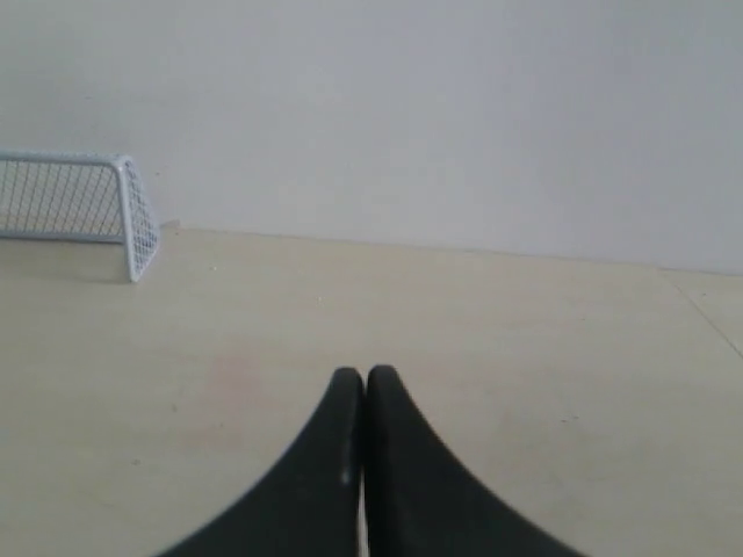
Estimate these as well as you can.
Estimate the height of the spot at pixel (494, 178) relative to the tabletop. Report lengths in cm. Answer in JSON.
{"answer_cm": 9.9}
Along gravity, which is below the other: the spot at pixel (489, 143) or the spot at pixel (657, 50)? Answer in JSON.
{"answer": "spot at pixel (489, 143)"}
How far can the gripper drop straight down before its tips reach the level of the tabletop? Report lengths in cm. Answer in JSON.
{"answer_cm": 21.7}
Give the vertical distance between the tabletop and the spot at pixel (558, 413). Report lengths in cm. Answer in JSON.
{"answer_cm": 0.0}
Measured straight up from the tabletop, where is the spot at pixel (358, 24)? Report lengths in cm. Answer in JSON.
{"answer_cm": 24.9}
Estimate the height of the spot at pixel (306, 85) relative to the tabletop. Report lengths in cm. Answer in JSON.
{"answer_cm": 18.5}
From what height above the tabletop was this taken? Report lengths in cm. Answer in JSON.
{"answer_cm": 29.9}
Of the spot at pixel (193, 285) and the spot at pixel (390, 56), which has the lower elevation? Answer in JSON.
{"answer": "spot at pixel (193, 285)"}
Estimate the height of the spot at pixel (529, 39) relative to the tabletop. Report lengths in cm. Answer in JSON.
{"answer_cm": 24.9}
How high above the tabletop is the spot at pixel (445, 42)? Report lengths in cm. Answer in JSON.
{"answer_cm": 24.0}
